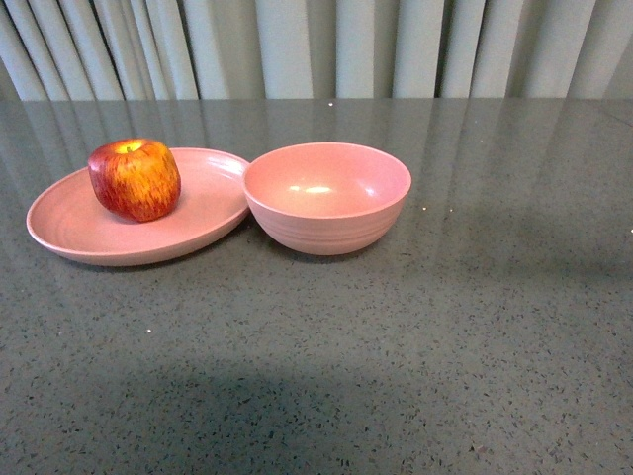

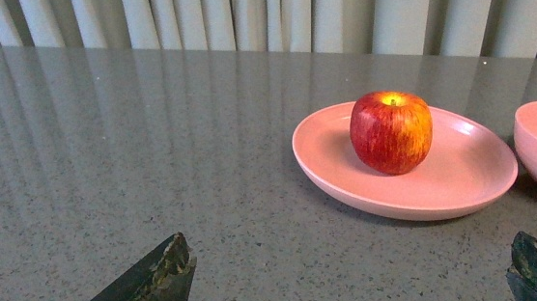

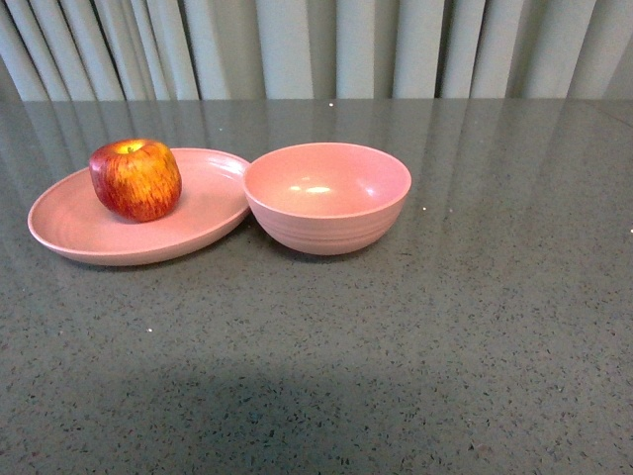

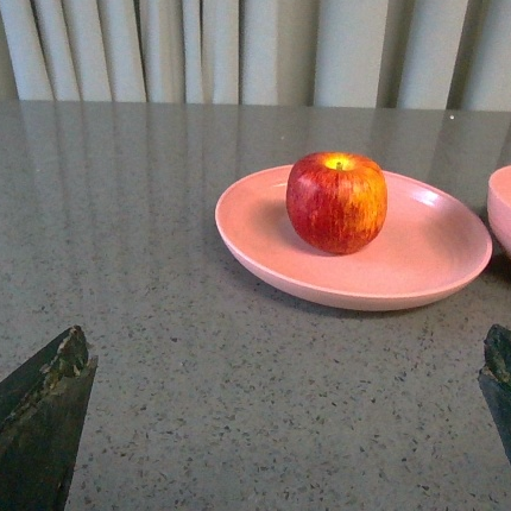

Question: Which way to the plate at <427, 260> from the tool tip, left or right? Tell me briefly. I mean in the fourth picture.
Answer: Right, as far as I can tell.

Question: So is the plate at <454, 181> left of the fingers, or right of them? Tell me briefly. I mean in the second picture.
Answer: Right!

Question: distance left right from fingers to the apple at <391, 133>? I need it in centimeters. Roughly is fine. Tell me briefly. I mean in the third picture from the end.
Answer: Roughly 6 centimetres to the right.

